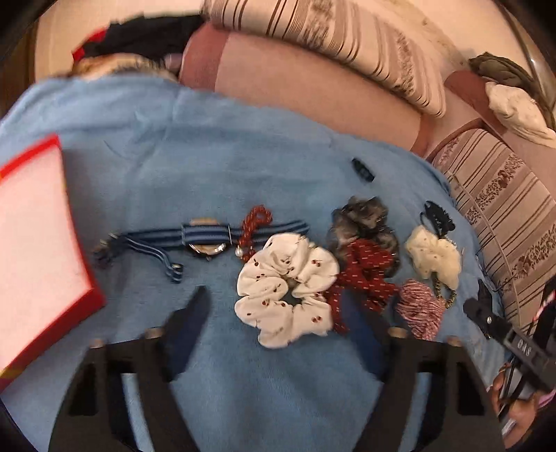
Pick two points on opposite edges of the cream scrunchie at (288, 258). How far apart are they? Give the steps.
Real size ≈ 6.7 cm
Opposite edges: (237, 285), (320, 295)
Size in the image = √((320 - 237)² + (295 - 285)²) = 84 px
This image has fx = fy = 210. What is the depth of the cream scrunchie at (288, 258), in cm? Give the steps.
Distance = focal length × real size / size in the image = 210 × 6.7 / 84 = 16.8 cm
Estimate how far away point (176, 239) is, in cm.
17.1
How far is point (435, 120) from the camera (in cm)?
54.6
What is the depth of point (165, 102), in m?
0.31
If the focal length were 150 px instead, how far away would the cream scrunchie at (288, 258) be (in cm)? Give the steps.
Distance = focal length × real size / size in the image = 150 × 6.7 / 84 = 12.0 cm
